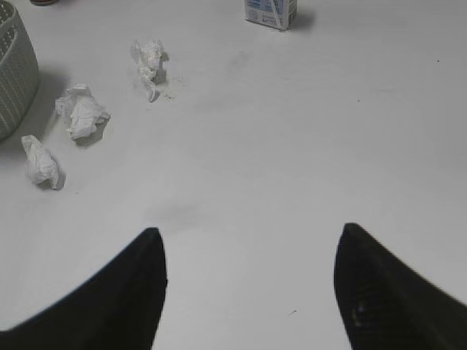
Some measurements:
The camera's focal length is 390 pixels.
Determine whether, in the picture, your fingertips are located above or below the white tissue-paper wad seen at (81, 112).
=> Below
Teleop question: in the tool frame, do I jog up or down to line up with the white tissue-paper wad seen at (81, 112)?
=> Down
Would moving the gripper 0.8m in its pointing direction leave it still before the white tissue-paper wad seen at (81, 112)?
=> No
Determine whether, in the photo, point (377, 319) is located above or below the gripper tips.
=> Below
